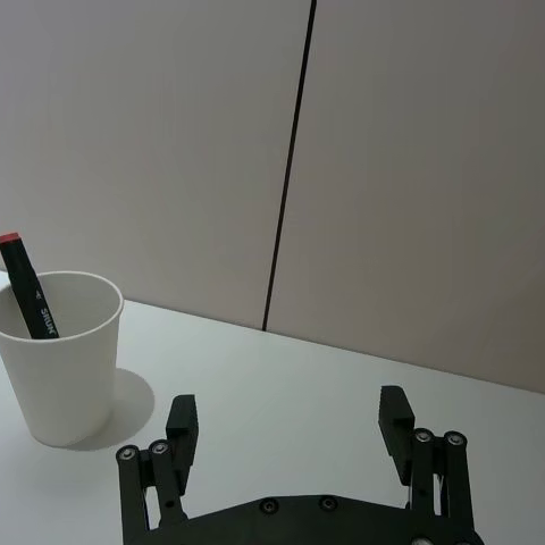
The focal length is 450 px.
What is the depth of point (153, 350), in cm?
45.5
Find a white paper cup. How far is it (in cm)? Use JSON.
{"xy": [59, 363], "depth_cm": 28.9}
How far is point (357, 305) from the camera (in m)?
0.47
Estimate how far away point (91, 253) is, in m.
0.50
